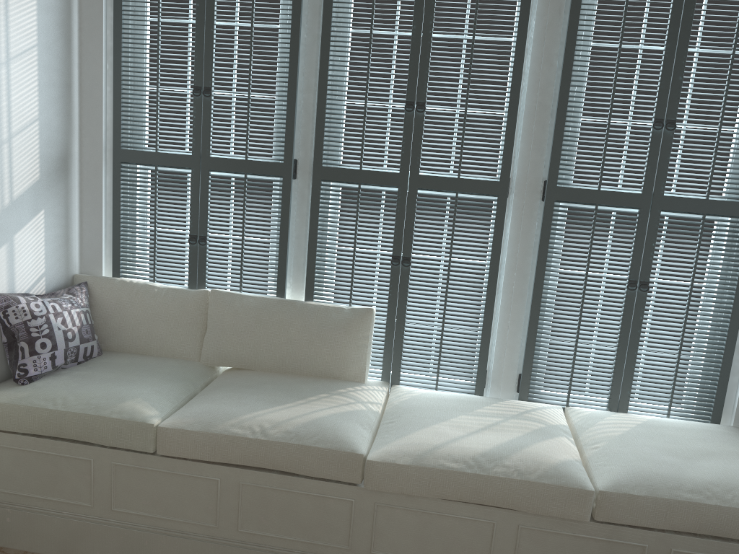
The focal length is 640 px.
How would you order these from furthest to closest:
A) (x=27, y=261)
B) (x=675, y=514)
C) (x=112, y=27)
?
1. (x=112, y=27)
2. (x=27, y=261)
3. (x=675, y=514)

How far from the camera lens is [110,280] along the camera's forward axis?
3048 millimetres

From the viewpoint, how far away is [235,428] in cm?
234

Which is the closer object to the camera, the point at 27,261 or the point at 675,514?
the point at 675,514

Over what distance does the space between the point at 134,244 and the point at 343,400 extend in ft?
4.21

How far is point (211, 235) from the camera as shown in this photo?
299 centimetres

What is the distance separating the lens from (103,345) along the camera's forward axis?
300 cm

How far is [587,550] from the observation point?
2.19 meters

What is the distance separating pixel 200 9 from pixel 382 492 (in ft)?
7.08

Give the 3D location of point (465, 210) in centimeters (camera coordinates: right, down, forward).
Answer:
(42, -29, 280)

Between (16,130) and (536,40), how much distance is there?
2.16 m

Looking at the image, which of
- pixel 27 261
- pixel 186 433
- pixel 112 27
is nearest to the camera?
pixel 186 433

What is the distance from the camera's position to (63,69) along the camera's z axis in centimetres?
284

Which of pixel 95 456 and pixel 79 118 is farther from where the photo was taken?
pixel 79 118

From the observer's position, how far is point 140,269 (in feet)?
10.1

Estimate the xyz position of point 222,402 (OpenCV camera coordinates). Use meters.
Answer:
(-0.58, 0.50, 2.53)

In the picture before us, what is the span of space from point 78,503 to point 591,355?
219 cm

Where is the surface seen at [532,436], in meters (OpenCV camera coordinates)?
(0.62, 0.60, 2.42)

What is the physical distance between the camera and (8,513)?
2515 millimetres

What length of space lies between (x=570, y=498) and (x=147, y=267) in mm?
2111

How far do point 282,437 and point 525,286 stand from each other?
4.16 ft

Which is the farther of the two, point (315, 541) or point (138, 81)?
point (138, 81)

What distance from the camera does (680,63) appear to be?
101 inches
